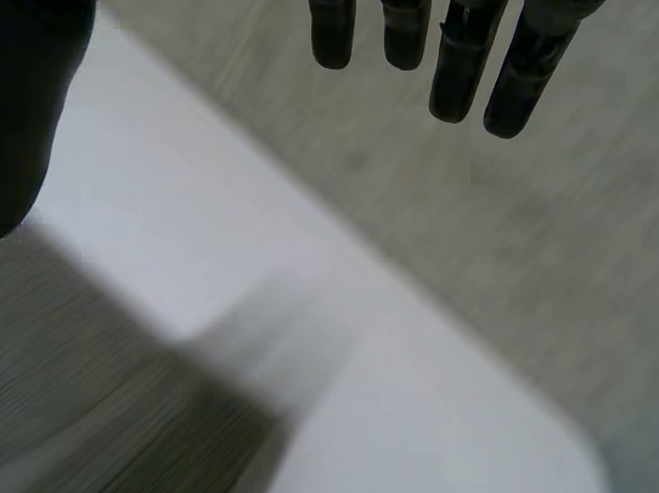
[INFO] range to the surface at column 612, row 75: 45.6 centimetres.
[INFO] true distance the surface at column 383, row 389 to the surface at column 578, row 383: 26.0 centimetres.
[INFO] depth at the surface at column 383, row 389: 44.9 centimetres.
[INFO] viewer distance to the surface at column 653, row 30: 43.5 centimetres.
